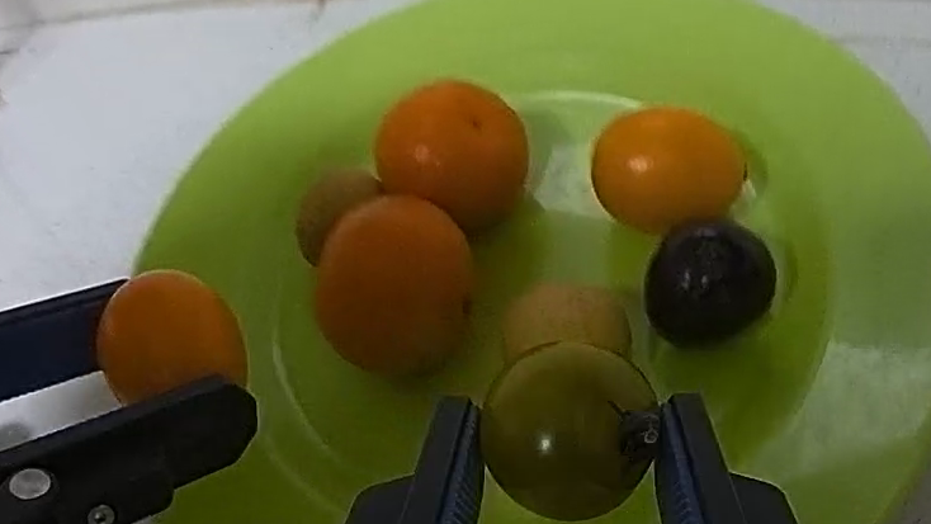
Which half of the photo, left or right, would you crop off to keep the small dark fruit located at (708,288)? Left.
Is the small dark fruit located at (708,288) most distant from the right or left edge of the photo? Left.
Suppose the arm on whichever side of the frame is closer handles the green plate located at (827,402). Is that the left-side arm? No.
